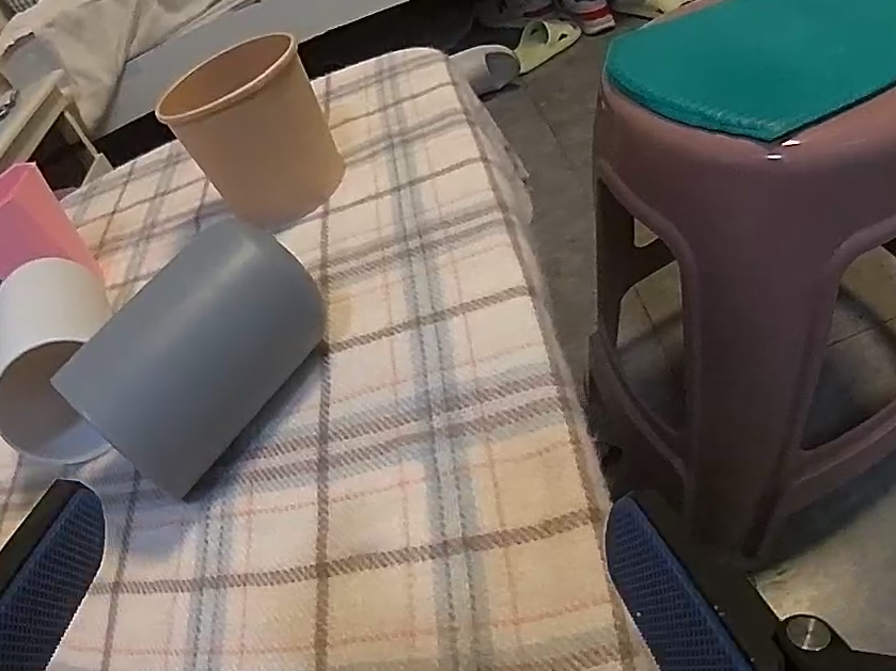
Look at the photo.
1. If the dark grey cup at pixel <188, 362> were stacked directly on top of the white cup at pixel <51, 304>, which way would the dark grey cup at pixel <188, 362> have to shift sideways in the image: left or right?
left
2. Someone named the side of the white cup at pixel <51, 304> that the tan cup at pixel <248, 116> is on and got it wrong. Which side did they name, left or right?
left
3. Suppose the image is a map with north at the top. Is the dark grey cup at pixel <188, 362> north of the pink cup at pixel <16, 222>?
no
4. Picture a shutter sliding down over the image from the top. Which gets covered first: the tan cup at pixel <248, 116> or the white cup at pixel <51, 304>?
the tan cup
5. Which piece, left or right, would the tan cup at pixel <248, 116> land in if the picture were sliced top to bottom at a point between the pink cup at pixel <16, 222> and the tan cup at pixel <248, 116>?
right
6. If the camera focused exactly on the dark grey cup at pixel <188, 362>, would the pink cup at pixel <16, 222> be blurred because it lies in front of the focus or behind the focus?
behind the focus
